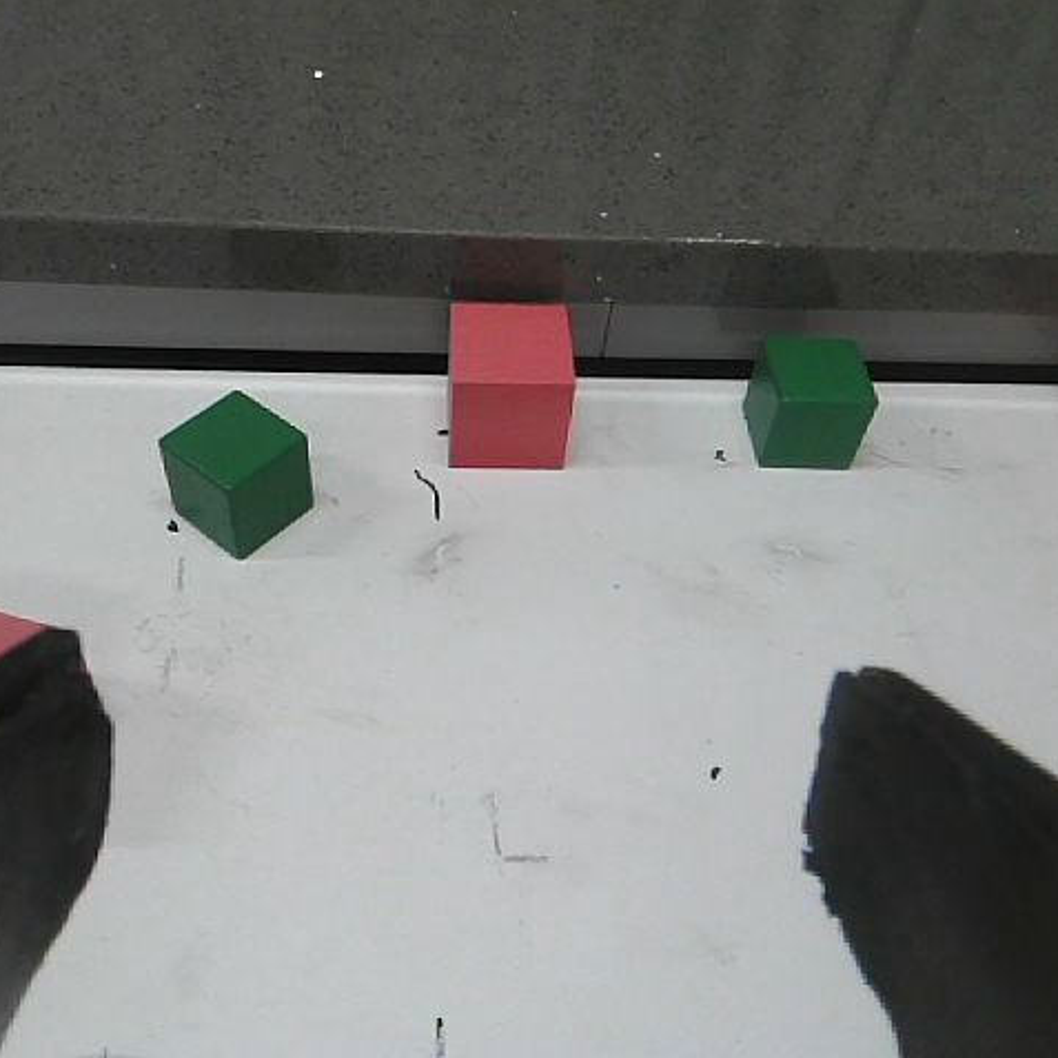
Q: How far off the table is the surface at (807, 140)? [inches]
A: 3.7 inches.
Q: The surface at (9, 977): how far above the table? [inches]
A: 12.1 inches.
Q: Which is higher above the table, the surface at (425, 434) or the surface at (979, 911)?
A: The surface at (979, 911).
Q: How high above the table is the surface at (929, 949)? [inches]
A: 12.4 inches.
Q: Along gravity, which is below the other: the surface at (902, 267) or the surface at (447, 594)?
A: The surface at (447, 594).
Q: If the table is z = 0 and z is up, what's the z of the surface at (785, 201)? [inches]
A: 3.7 inches.
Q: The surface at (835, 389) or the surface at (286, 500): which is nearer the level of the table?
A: The surface at (286, 500).
